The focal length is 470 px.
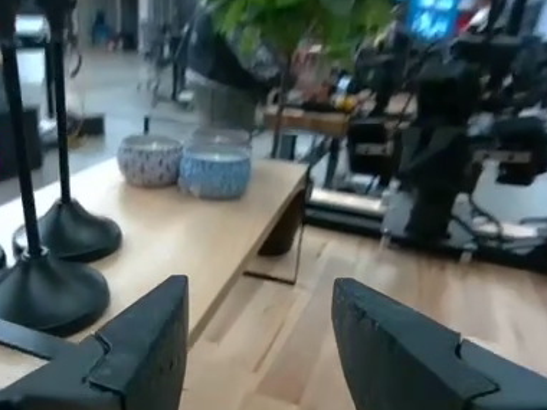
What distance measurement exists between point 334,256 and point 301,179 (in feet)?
0.61

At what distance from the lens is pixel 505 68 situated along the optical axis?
0.53 m

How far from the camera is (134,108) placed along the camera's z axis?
15.602 ft

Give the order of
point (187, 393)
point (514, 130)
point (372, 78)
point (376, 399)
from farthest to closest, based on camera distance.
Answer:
1. point (372, 78)
2. point (514, 130)
3. point (187, 393)
4. point (376, 399)

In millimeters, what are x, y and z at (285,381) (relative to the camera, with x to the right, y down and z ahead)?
(10, 154, 402)

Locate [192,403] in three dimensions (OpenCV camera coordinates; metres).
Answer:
(-0.066, 0.160, 0.364)

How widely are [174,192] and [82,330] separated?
0.658 ft

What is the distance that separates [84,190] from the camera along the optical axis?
1.242 ft

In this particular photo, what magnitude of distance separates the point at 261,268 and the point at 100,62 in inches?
197.06

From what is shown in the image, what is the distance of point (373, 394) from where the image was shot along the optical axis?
8.5 cm

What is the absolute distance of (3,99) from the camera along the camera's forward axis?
10.664 feet

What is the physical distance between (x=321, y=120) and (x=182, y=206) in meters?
1.34

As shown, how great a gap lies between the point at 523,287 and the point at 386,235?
17.6 centimetres

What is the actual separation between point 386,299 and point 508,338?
0.47 m

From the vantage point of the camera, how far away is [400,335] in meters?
0.08

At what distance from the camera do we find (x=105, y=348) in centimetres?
6.7

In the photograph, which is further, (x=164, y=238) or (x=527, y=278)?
(x=527, y=278)

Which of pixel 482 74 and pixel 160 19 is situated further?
pixel 160 19

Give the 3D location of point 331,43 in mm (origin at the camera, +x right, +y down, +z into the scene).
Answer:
(57, -162, 486)

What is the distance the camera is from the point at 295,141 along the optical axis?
5.507 feet

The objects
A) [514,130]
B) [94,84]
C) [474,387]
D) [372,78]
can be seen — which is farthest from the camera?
[94,84]

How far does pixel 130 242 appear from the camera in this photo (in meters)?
0.30

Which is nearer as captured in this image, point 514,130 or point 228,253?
point 228,253
